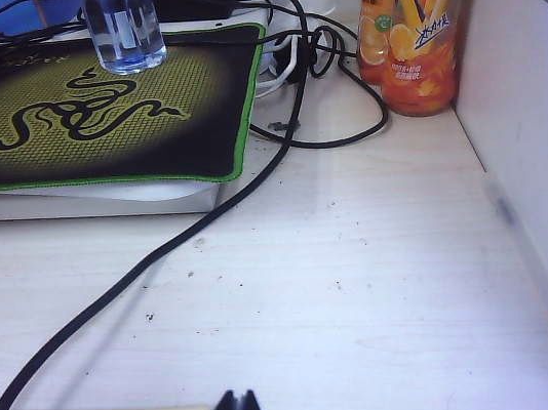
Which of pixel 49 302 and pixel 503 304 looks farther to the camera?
pixel 49 302

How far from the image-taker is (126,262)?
1.038ft

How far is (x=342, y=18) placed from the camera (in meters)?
0.62

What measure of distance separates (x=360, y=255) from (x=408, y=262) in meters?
0.03

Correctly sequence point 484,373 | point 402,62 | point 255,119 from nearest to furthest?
point 484,373 < point 402,62 < point 255,119

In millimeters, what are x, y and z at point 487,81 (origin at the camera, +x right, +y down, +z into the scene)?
(160, -92, 349)

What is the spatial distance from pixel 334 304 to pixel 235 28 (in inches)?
11.93

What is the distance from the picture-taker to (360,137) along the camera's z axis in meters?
0.40

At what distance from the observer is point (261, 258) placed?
307 mm

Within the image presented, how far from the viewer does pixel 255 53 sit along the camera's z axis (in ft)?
1.31

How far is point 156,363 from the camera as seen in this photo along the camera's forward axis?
254 mm

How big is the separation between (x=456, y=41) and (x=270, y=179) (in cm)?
20.7

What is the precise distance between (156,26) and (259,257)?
224 millimetres

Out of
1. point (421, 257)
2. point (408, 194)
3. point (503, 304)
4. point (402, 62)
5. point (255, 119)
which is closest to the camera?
point (503, 304)

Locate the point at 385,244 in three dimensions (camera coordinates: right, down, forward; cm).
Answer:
(7.3, 2.6, 30.6)

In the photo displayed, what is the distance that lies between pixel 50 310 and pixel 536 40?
33.4 centimetres

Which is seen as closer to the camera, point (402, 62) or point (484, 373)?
point (484, 373)

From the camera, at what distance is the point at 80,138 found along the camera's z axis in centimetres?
32.0

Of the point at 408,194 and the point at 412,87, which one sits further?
the point at 412,87

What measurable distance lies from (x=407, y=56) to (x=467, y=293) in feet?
0.72

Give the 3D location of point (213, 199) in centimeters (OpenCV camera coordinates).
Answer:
(-4.3, -0.4, 33.2)

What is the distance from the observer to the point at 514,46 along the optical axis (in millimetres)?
303

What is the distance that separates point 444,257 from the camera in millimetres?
293
